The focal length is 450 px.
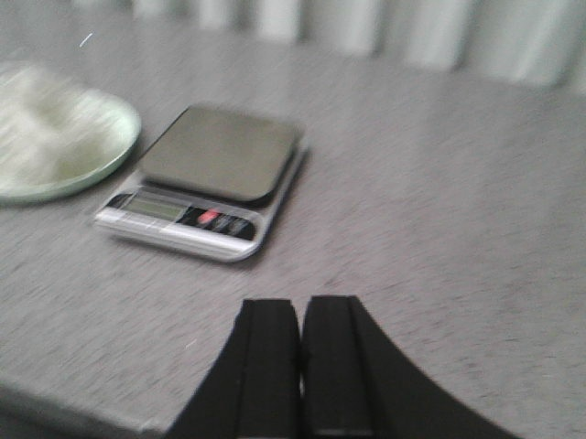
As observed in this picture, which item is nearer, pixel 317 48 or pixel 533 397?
pixel 533 397

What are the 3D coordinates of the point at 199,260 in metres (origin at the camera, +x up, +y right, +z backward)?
(-0.044, -0.078, -0.389)

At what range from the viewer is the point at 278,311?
10.2 cm

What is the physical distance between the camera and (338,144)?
54.8cm

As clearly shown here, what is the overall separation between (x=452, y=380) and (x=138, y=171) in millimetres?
317

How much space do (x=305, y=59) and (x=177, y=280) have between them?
478mm

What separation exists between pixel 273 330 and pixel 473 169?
1.591 feet

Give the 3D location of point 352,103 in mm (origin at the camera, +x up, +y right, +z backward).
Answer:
(146, 87, -628)

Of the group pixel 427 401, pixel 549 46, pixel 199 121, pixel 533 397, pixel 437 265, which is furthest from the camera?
pixel 549 46

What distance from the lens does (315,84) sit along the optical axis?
0.664 m

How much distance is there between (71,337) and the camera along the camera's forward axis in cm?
32.7

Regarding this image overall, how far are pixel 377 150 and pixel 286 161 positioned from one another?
14.3cm

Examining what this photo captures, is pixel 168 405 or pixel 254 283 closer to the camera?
pixel 168 405

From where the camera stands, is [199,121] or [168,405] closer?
[168,405]

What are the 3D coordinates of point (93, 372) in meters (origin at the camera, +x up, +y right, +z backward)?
(-0.111, -0.133, -0.308)

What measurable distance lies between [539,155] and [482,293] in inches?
10.30

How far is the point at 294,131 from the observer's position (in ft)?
1.608

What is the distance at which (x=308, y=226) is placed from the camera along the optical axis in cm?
43.1

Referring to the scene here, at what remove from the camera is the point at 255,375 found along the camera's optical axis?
0.266ft

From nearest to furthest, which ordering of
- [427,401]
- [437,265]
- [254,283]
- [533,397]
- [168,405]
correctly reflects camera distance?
[427,401]
[168,405]
[533,397]
[254,283]
[437,265]

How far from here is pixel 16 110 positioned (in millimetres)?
411

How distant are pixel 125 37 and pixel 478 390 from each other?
0.711 meters

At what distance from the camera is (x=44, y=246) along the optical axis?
392 mm
